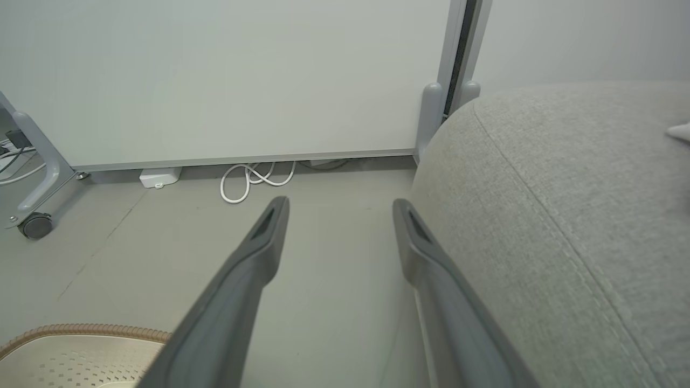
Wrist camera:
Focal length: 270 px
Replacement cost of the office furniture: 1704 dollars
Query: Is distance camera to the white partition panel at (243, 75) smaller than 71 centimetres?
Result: yes
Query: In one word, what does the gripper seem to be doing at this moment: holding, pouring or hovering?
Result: Hovering
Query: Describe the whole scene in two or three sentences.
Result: Two grey gripper fingers reach out over a pale grey floor towards a white panel on a wheeled frame. A white cord and a small white box lie on the floor by the panel's lower edge. A rounded, light grey fabric-covered piece of furniture fills the right side, and part of a beige perforated item shows at the lower left.
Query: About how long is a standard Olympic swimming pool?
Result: A standard Olympic swimming pool is 50 metres long.
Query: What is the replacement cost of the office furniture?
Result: 1704 dollars
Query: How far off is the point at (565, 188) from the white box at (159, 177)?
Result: around 85.6 centimetres
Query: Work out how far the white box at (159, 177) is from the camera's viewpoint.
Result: around 71.8 centimetres
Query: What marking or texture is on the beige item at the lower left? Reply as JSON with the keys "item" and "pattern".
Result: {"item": "beige item at the lower left", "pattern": "small holes"}
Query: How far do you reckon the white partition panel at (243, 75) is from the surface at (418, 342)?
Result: around 58.8 centimetres
